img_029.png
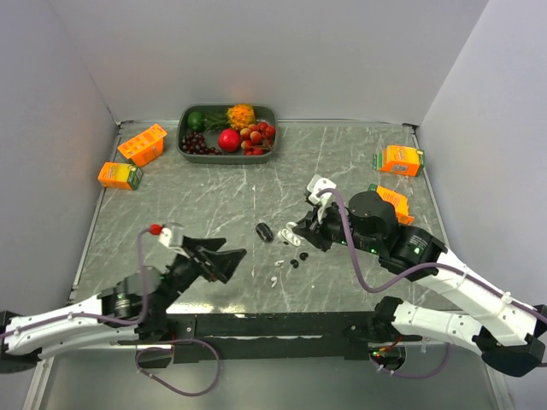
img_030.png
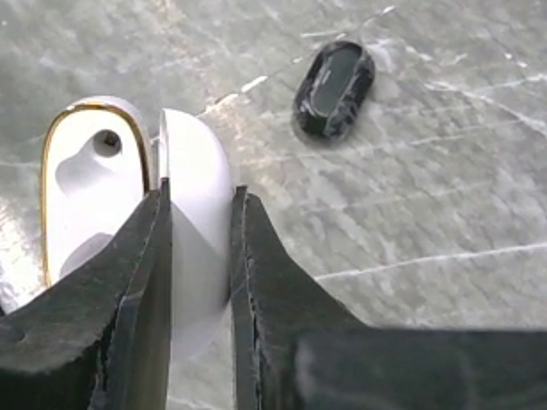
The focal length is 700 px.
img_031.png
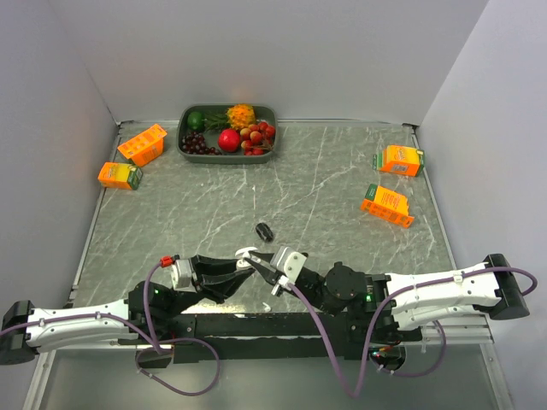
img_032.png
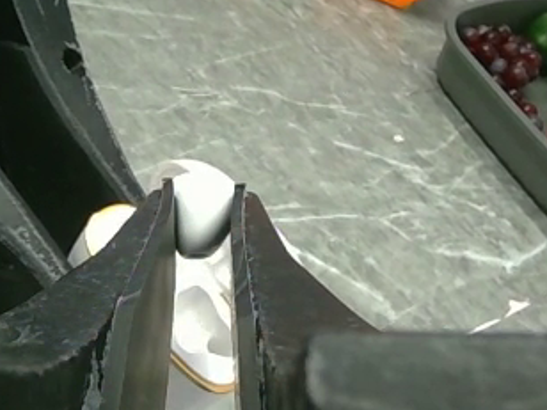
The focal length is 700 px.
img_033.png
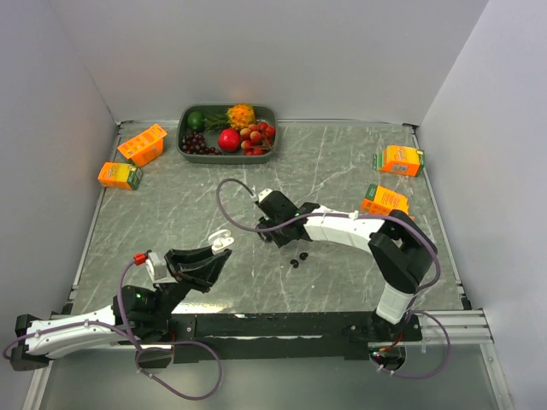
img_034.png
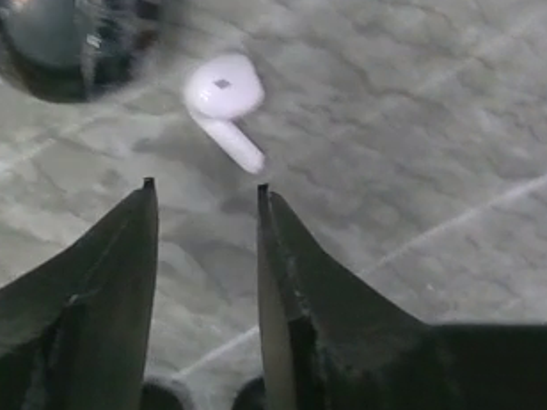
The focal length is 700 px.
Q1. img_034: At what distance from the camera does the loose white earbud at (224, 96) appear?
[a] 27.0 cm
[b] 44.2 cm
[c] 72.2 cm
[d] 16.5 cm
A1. [d] 16.5 cm

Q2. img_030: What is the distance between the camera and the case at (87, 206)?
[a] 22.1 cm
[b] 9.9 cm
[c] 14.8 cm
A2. [c] 14.8 cm

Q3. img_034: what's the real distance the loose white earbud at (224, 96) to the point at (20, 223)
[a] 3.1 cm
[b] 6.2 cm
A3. [b] 6.2 cm

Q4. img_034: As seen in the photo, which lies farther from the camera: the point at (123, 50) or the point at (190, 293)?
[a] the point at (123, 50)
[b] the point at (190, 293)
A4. [b] the point at (190, 293)

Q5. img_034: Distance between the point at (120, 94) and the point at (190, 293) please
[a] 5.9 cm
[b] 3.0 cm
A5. [a] 5.9 cm

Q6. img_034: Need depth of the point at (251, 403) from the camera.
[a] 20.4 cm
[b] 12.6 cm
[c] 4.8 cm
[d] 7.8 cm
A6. [a] 20.4 cm

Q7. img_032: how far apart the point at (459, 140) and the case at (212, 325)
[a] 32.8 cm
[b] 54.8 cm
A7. [b] 54.8 cm

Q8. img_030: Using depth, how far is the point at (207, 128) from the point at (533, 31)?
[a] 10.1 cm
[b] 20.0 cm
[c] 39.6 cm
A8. [c] 39.6 cm

